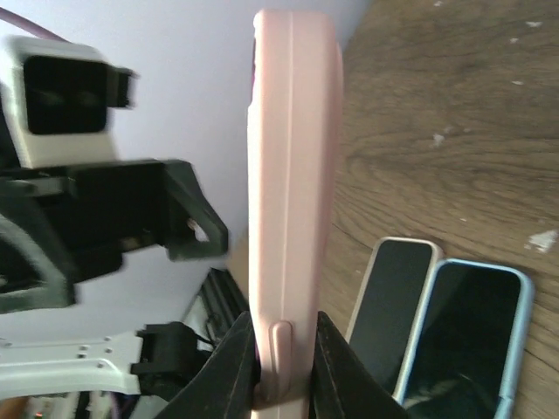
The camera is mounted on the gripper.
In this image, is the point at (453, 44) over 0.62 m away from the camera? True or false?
false

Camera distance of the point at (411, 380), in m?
It's about 0.280 m away.

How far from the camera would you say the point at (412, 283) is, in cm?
It's 31.7 cm away.

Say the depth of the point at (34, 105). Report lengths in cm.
Estimated at 16.7 cm.

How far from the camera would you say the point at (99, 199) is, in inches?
It's about 7.8 in away.

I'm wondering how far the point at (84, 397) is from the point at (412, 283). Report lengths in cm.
About 137.2 cm apart.

